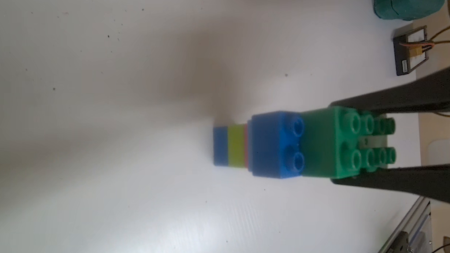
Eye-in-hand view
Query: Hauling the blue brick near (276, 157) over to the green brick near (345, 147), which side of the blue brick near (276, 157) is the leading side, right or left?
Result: right
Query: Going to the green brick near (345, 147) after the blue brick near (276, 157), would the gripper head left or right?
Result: right
